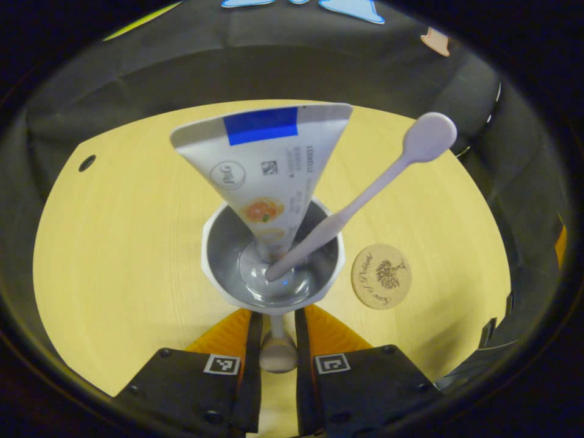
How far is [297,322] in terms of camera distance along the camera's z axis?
115mm

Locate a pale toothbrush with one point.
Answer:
(368, 188)

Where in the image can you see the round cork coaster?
(382, 277)

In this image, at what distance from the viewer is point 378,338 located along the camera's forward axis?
0.658ft

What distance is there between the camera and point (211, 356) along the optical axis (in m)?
0.06

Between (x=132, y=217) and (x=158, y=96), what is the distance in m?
0.40

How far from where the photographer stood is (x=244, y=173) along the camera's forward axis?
60 mm

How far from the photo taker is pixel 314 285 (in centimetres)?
13.9

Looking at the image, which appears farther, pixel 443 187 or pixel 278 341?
pixel 443 187

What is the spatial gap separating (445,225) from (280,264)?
38.1 centimetres

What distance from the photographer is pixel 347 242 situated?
260 millimetres

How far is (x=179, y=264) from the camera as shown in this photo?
0.668 feet

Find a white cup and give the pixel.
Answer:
(272, 261)

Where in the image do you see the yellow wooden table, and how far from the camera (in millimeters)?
(120,230), 204 millimeters

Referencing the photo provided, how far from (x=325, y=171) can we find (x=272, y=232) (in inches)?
9.66

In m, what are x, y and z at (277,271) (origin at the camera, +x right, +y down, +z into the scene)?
(-0.010, 0.041, 0.128)

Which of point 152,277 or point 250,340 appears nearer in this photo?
point 250,340

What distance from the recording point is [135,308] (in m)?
0.16

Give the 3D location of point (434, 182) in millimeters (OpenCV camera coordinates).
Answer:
(341, -101, 366)

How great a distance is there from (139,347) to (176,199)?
24.8 centimetres

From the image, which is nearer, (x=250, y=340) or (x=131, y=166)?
(x=250, y=340)

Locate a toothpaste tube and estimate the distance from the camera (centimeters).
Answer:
(263, 164), 6.0 centimeters
